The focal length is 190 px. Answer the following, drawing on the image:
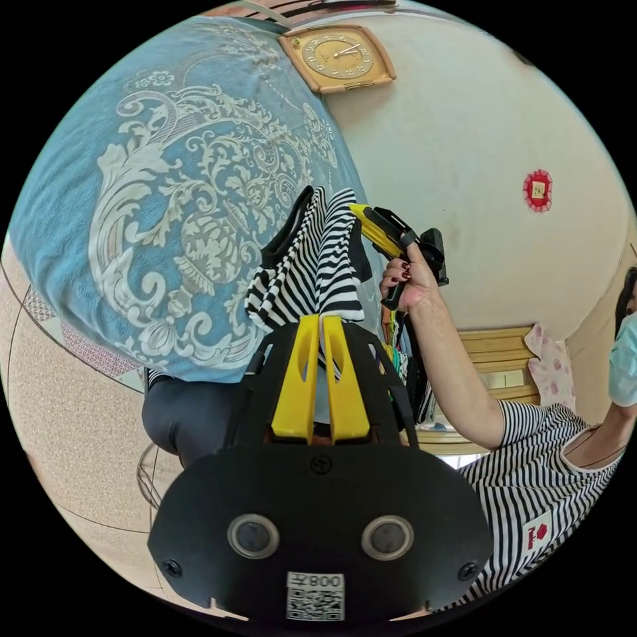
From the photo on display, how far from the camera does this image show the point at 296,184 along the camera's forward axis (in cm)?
29.5

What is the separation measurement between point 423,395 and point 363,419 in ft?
4.123

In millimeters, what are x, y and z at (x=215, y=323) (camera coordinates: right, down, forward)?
(-93, -1, 151)

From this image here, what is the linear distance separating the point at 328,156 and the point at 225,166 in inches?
18.57

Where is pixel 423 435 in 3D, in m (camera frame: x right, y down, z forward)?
(0.974, 1.058, 1.436)

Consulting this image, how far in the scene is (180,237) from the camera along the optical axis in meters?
0.119

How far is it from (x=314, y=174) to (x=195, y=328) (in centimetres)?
43.6

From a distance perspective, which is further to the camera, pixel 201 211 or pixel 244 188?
pixel 244 188

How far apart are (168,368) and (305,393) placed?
0.491 feet

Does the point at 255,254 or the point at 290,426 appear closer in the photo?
the point at 290,426

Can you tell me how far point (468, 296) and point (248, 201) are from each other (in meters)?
1.819

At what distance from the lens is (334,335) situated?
10.7cm

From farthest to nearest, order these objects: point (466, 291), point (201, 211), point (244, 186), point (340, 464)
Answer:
point (466, 291) → point (244, 186) → point (201, 211) → point (340, 464)

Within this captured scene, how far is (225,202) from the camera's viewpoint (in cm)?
16.1

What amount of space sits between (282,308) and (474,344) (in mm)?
2170

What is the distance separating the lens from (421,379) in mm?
1129

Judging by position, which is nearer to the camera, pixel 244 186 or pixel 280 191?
pixel 244 186

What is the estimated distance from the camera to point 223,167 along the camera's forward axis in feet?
0.493

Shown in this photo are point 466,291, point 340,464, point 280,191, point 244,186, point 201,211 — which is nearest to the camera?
point 340,464

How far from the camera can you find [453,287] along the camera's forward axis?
4.293ft

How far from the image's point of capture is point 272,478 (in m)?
0.043

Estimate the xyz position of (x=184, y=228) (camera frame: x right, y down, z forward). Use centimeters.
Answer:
(-11.6, -8.2, 12.2)

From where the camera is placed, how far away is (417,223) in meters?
0.942
